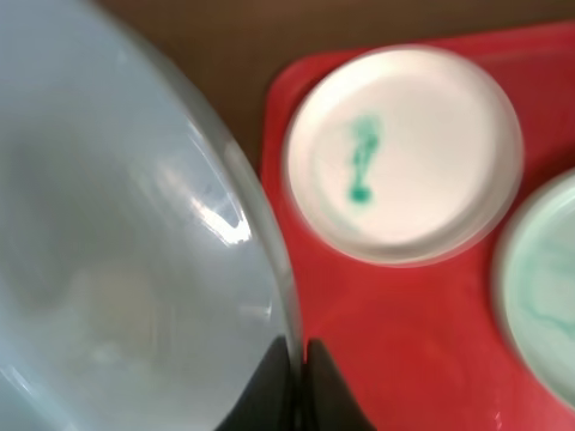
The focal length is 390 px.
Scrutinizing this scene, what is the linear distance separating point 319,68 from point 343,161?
99 millimetres

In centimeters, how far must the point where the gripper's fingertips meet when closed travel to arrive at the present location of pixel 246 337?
1.7

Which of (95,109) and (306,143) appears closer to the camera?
(95,109)

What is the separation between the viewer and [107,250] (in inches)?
4.54

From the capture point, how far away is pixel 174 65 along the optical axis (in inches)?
17.74

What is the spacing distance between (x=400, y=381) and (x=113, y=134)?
29.5 cm

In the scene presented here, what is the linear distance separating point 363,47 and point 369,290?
0.231 metres

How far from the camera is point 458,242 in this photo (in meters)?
0.305

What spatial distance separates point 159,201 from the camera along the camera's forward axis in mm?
101

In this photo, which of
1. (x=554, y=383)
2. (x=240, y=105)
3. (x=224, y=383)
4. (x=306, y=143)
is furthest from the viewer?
(x=240, y=105)

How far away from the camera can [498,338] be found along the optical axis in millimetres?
295

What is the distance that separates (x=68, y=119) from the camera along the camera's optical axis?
10.4 cm

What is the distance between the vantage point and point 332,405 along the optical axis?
0.061 m

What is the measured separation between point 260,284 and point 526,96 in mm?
329

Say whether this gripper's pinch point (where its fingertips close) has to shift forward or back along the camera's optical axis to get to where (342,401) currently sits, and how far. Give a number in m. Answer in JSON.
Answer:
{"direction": "back", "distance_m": 0.032}

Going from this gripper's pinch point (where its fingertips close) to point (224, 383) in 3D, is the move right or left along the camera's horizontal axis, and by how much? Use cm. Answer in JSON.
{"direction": "left", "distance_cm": 2.1}

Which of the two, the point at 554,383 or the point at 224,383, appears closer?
the point at 224,383

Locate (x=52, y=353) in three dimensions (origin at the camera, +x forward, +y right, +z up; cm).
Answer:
(13.9, -8.4, -4.9)

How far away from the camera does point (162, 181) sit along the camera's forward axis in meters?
0.099

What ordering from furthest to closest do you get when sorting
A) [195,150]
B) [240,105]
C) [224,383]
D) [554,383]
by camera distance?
[240,105] → [554,383] → [224,383] → [195,150]

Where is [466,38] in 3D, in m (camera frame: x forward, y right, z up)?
(0.337, 0.159, 0.157)

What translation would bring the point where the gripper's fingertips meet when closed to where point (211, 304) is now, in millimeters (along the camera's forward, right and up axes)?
(12, -23, 10)

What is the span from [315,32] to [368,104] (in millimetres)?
106

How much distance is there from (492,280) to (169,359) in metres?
0.271

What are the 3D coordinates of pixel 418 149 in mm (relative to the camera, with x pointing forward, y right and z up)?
(340, 116, 59)

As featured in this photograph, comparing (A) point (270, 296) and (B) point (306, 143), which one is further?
(B) point (306, 143)

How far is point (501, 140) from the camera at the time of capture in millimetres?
311
